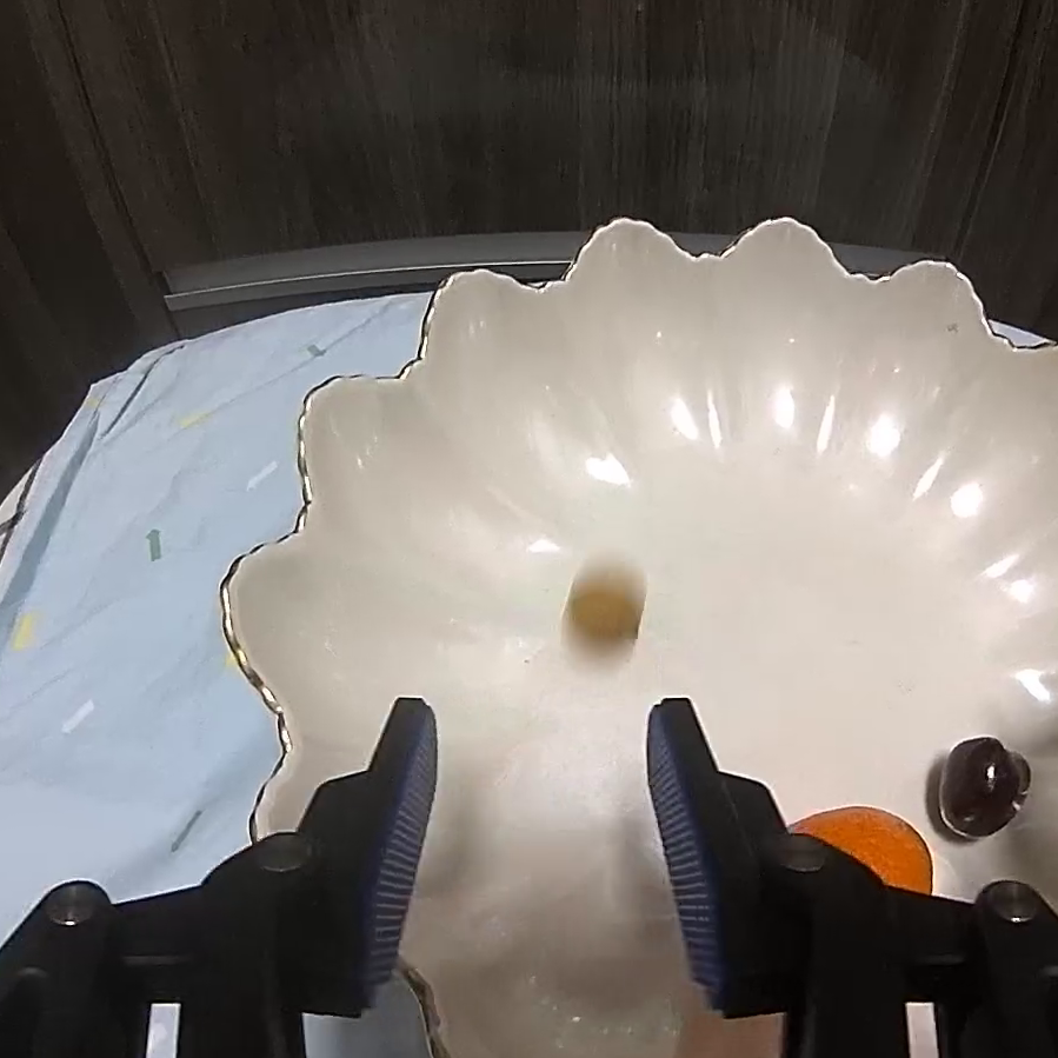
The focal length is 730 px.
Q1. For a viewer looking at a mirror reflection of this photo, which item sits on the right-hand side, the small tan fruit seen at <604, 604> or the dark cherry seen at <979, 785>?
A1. the small tan fruit

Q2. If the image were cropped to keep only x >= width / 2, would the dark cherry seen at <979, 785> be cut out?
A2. no

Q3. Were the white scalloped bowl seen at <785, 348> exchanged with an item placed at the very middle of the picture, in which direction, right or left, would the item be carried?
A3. right

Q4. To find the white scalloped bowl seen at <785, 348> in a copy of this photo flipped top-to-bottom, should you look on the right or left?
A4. right

